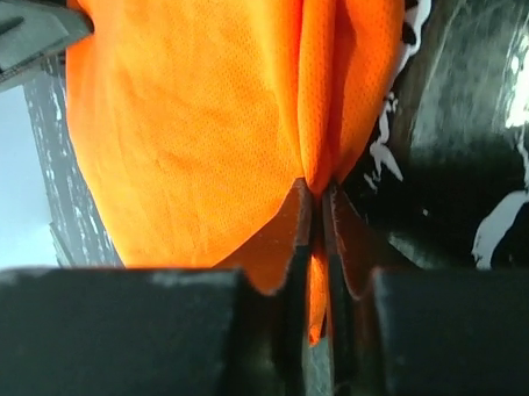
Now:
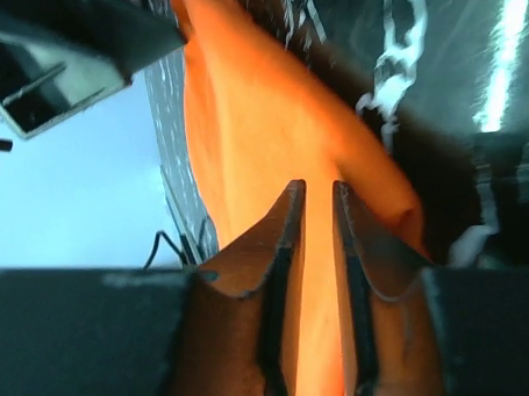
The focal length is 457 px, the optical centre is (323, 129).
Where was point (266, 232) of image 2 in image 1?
on the gripper
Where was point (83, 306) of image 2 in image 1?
on the gripper
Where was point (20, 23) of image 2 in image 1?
out of view
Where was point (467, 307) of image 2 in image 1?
on the gripper
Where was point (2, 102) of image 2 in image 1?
out of view
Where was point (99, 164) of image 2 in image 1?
out of view
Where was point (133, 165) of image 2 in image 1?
[16, 225]
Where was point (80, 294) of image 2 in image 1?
on the gripper
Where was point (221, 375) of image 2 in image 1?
on the gripper
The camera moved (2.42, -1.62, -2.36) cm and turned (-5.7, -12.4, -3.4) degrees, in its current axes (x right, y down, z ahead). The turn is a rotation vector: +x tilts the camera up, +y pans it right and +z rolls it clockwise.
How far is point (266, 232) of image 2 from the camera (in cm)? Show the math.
In image 1: it moves with the camera, so can't triangulate
Estimated depth ~ 9.7 cm
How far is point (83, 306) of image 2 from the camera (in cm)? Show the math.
In image 1: it moves with the camera, so can't triangulate
Estimated depth ~ 3.2 cm
